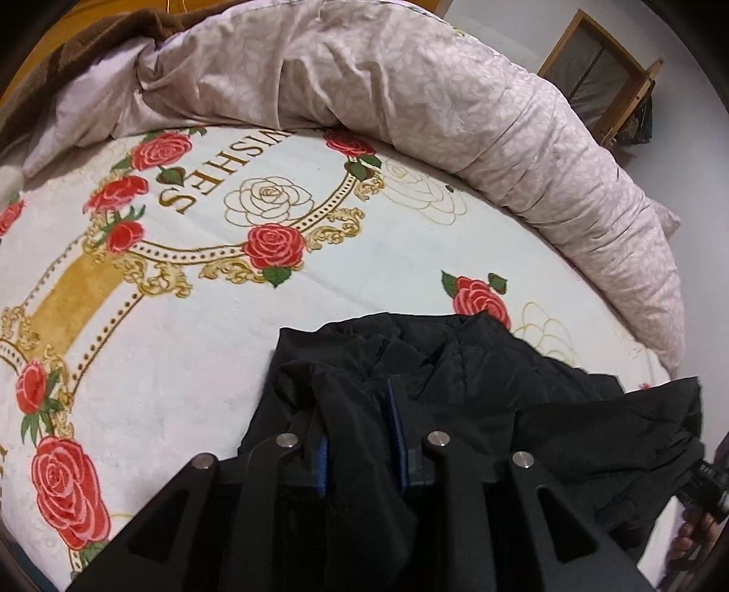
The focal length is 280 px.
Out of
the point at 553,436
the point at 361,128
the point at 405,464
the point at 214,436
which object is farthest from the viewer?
the point at 361,128

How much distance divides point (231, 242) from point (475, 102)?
43.9 cm

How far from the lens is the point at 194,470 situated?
6.0 centimetres

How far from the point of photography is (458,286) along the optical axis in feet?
1.053

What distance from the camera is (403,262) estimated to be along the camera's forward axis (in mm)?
311

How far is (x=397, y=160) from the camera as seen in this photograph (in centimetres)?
45.1

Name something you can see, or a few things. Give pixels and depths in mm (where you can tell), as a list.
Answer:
- rolled quilt (410, 91): 337 mm
- black garment (479, 387)
- rose blanket (182, 364): 182 mm

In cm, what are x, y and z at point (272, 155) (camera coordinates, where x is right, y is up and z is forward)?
(-12.8, 22.8, 34.7)

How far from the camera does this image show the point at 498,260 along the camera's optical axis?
0.384 m

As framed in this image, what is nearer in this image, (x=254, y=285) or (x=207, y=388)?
(x=207, y=388)

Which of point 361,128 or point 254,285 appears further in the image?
point 361,128

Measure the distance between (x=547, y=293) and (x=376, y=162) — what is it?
36.1 cm

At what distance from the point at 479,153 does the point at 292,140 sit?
322 millimetres

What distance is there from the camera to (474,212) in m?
0.441

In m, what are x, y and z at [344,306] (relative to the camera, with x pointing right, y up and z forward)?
(-0.015, 0.006, 0.258)

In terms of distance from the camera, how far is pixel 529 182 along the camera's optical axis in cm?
42.8

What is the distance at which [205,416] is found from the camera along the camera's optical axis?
0.169 m

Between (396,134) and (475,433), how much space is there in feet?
1.530
